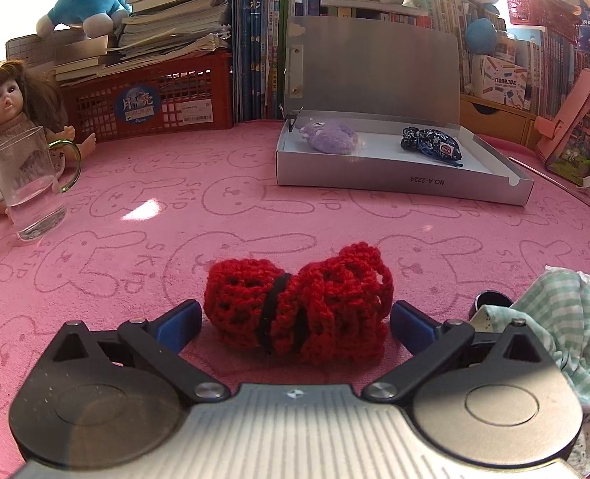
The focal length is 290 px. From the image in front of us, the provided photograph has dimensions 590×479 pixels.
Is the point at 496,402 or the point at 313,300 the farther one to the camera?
the point at 313,300

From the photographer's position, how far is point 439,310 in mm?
156

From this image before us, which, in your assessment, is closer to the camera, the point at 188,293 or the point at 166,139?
the point at 188,293

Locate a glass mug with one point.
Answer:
(29,185)

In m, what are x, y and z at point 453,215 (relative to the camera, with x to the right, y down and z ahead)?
(0.147, -0.022, 0.242)

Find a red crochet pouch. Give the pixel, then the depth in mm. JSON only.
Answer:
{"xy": [297, 306], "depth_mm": 113}

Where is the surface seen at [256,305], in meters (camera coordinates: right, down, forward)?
(-0.015, 0.026, 0.114)

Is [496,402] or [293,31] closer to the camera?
[496,402]

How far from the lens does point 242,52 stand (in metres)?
0.418

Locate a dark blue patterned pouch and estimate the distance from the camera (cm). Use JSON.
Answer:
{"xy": [431, 144], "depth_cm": 35.7}

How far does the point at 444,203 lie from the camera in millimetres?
261

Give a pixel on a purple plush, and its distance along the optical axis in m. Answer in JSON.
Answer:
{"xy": [330, 136], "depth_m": 0.331}

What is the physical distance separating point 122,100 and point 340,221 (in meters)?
0.494

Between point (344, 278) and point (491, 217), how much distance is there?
218mm

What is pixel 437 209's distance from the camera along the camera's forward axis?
0.820ft

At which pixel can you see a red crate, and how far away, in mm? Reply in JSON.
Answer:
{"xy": [148, 99], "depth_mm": 447}

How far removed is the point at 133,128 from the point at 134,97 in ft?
0.207

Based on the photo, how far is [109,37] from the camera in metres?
0.352

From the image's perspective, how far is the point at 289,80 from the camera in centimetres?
43.4

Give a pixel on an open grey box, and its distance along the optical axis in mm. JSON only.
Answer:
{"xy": [398, 177], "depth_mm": 263}

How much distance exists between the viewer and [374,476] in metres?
0.036

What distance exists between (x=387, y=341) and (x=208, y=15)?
1.687 feet

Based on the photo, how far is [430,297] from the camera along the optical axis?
165 mm
